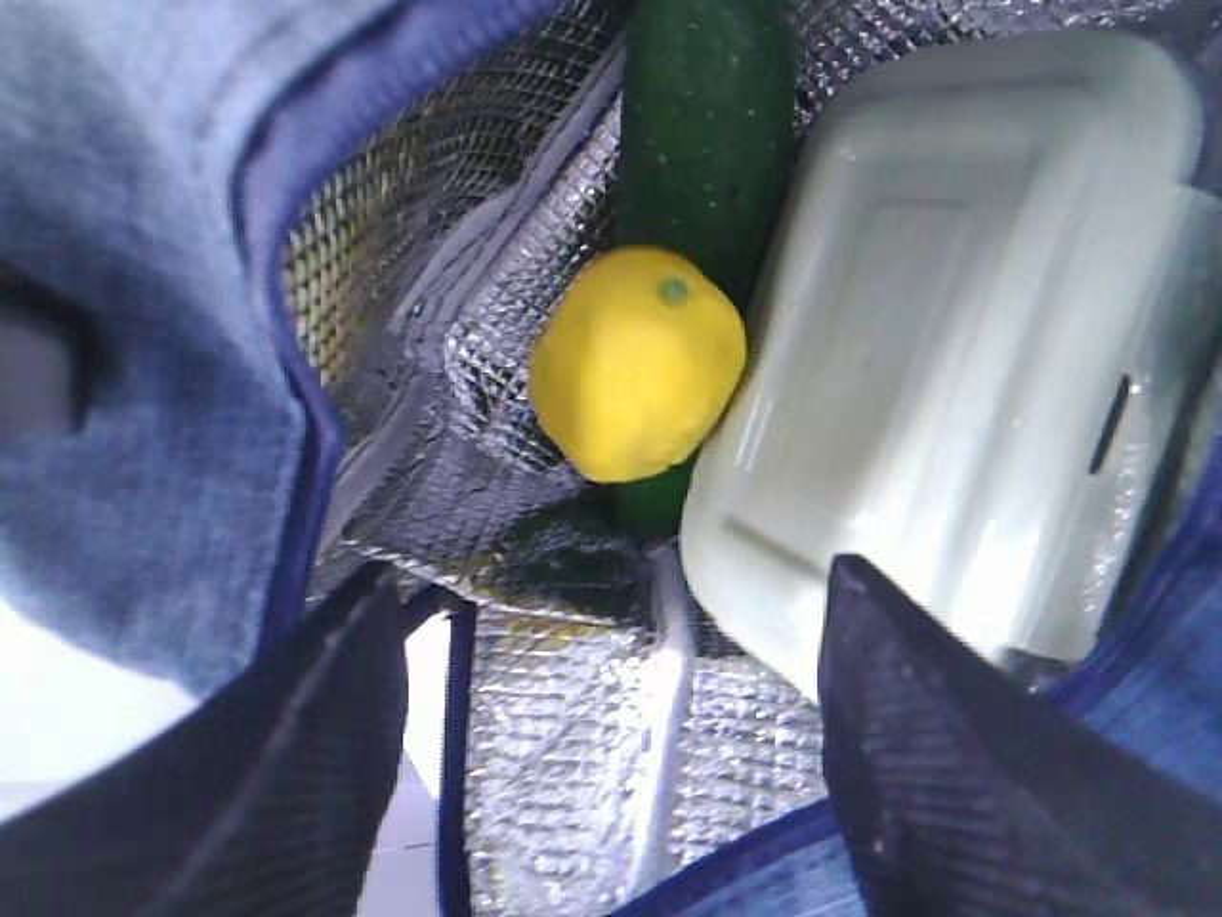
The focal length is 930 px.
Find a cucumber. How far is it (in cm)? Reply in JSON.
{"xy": [707, 115], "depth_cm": 20.8}
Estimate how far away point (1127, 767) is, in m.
0.075
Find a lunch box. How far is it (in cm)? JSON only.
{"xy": [955, 365], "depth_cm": 17.1}
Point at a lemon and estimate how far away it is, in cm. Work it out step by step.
Pixel: (634, 365)
Endpoints: (562, 452), (707, 277)
Size in pixels = √((707 − 562)² + (452 − 277)²) = 227 px
Real size ≈ 5.3 cm
Distance = focal length × real size ÷ size in pixels = 930 × 5.3 ÷ 227 = 21.7 cm
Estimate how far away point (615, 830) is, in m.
0.200
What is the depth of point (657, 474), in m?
0.238
